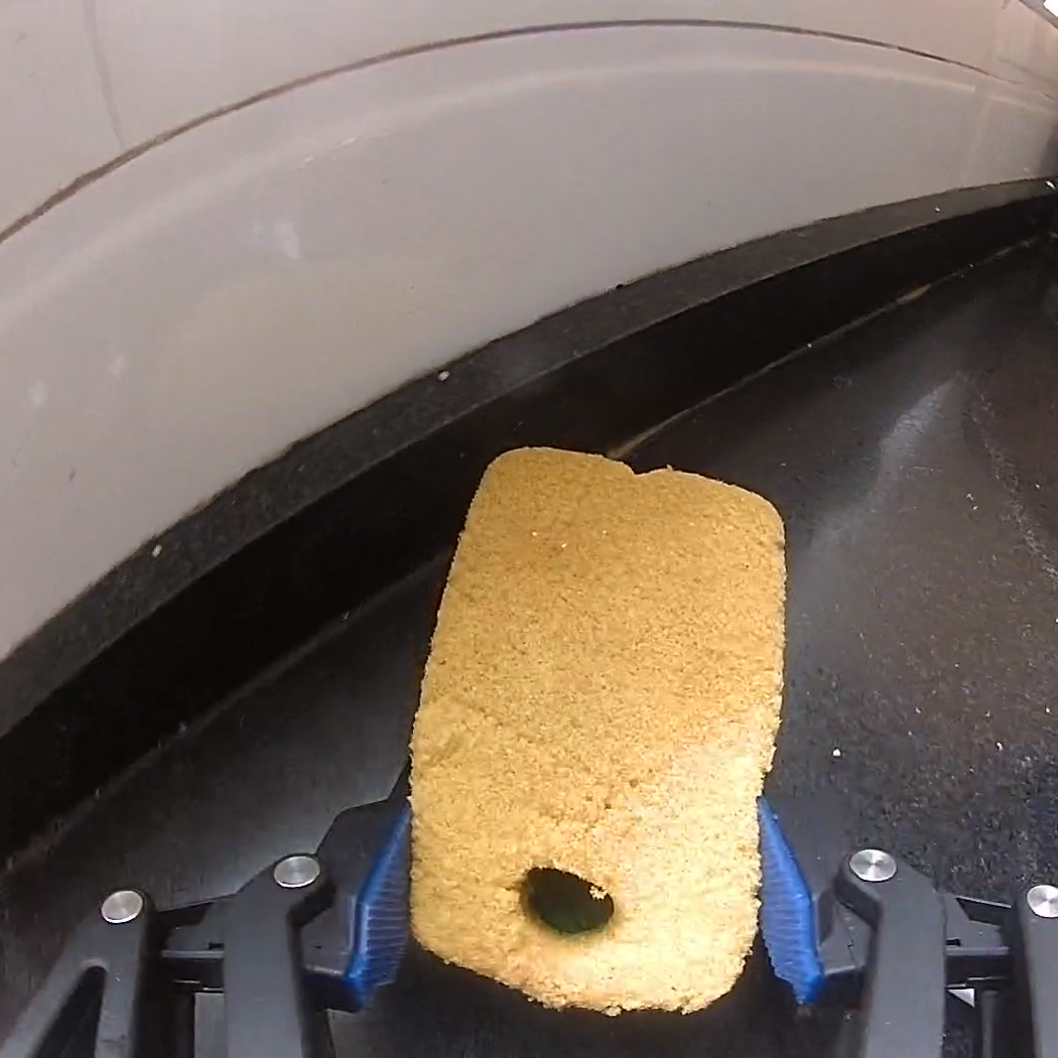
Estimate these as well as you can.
Input: Compute the depth of the yellow sponge located at 594,731 in camera coordinates. (Unit: cm) Roughly is fine. Spell it out.
Output: Ten centimetres
Input: Width of the yellow sponge located at 594,731 please. (Unit: cm) Roughly is fine. Spell it out.
Output: Six centimetres
